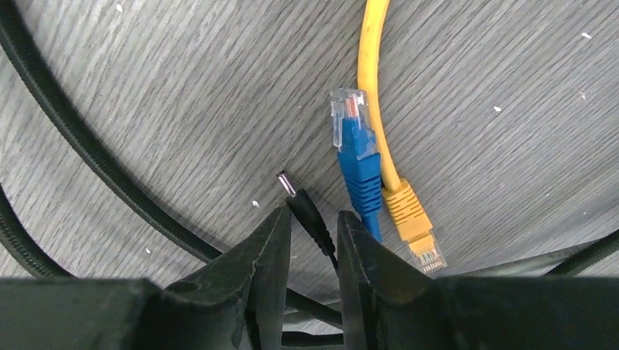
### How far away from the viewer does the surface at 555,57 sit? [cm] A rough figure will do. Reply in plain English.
Approximately 12 cm.

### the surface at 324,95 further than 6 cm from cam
Yes.

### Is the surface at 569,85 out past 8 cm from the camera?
Yes.

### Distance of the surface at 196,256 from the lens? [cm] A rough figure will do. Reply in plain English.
Close to 15 cm.

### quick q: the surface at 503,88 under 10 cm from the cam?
No.

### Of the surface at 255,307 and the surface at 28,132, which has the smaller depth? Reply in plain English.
I'd say the surface at 255,307.

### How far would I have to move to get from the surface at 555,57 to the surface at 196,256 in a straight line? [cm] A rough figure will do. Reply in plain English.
Close to 15 cm.

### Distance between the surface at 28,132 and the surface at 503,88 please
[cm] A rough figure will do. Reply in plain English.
My estimate is 16 cm.

